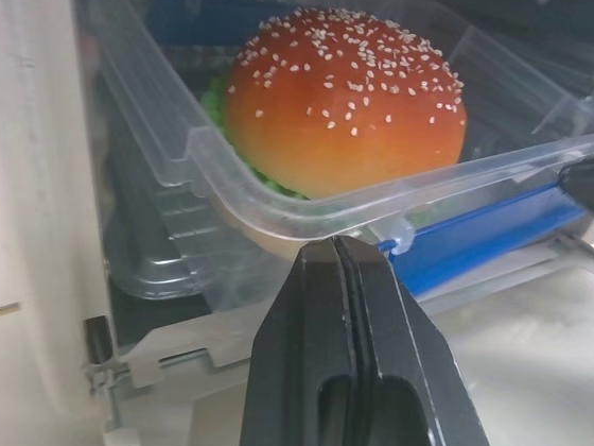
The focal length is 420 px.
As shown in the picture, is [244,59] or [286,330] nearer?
[286,330]

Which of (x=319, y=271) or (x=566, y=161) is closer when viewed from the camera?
(x=319, y=271)

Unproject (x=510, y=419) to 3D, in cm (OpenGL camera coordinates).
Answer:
(8.7, -8.0, -16.5)

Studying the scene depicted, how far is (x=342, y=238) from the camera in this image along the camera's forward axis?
0.295ft

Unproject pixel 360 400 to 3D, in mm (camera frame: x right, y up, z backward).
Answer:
(9, -26, -60)

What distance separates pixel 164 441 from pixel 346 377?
90mm

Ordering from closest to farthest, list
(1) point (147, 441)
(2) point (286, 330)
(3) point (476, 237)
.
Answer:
(2) point (286, 330) → (1) point (147, 441) → (3) point (476, 237)

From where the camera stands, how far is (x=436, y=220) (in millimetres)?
143

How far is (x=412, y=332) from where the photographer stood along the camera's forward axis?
64 mm

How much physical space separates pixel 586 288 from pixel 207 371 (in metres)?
0.218

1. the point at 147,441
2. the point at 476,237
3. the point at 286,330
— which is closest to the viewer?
the point at 286,330

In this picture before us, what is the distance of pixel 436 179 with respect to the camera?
127 mm

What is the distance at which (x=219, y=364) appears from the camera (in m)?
0.138

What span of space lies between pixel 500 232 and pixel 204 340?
4.99 inches

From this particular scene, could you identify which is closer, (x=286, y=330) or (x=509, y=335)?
(x=286, y=330)

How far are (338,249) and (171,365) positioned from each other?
0.264 ft

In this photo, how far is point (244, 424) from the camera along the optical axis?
0.181 ft

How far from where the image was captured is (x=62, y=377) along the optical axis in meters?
0.130

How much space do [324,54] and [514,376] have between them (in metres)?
0.160

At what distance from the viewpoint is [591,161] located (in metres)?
0.157

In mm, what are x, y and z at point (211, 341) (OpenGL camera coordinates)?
(-28, -39, -138)

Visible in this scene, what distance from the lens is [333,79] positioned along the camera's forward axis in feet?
0.497

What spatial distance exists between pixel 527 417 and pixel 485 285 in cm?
6.6
